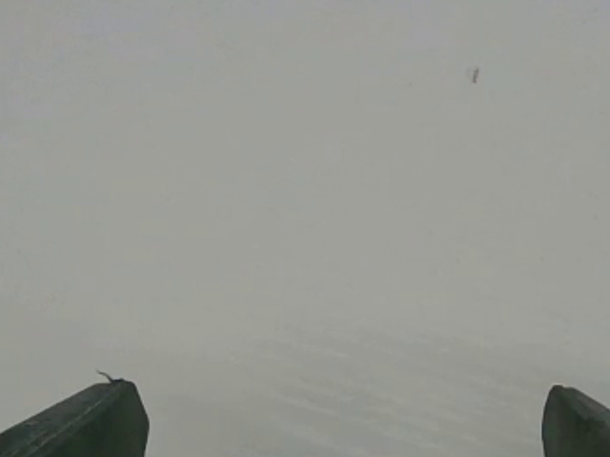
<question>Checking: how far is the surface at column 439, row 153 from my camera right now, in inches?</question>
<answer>9.7 inches</answer>
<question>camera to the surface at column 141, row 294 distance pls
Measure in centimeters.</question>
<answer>22.3 centimeters</answer>
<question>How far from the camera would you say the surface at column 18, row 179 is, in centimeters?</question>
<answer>24.9 centimeters</answer>
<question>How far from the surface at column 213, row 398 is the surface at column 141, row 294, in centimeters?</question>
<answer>3.9 centimeters</answer>
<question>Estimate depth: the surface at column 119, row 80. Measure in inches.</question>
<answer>10.7 inches</answer>
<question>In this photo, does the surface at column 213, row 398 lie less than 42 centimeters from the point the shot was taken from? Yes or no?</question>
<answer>yes</answer>
